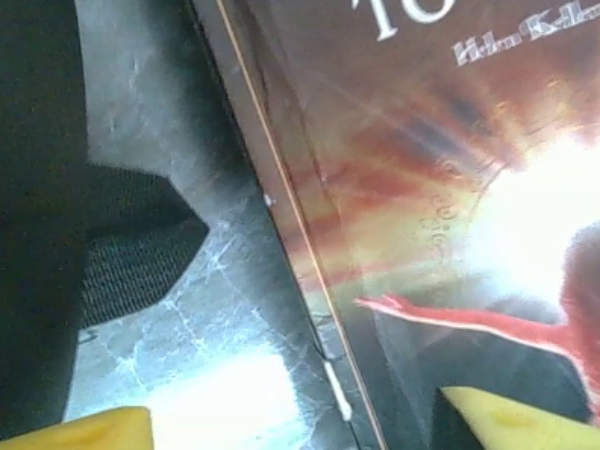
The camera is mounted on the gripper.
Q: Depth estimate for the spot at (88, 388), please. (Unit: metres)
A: 0.173 m.
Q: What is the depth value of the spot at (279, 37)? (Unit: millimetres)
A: 141 mm.
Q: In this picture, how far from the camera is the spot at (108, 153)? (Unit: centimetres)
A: 16.9 cm.
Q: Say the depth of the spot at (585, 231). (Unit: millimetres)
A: 141 mm.
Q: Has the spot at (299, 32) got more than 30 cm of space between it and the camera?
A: No.
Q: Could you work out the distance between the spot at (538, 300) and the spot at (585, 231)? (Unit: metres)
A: 0.020 m.
